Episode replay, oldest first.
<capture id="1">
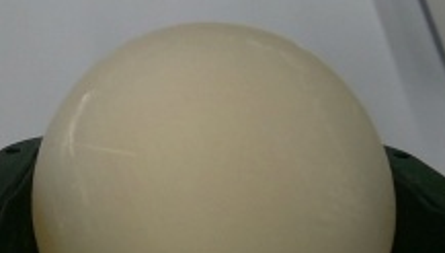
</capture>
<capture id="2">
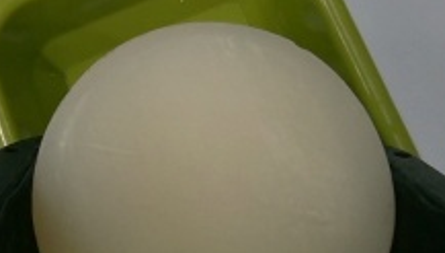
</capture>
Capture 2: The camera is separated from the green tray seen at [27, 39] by 0.116 m.
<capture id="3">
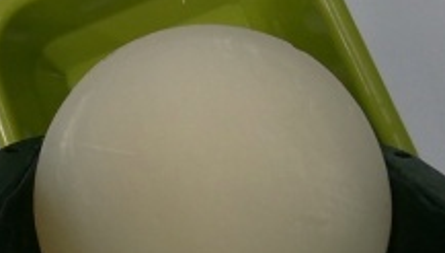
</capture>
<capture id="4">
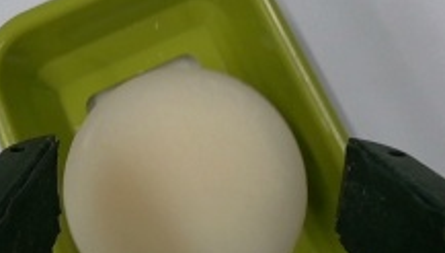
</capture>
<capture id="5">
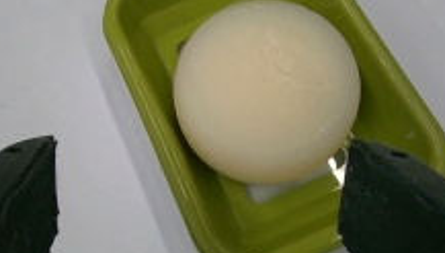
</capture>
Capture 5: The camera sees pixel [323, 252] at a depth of 0.153 m.
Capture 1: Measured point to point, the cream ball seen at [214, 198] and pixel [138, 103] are 0.020 m apart.
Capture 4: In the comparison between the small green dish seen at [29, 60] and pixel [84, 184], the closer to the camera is pixel [84, 184].
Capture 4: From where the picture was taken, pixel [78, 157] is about 0.115 m away.
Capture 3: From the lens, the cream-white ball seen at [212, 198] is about 0.072 m away.
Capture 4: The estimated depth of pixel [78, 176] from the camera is 0.114 m.
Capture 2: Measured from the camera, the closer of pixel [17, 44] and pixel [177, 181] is pixel [177, 181].
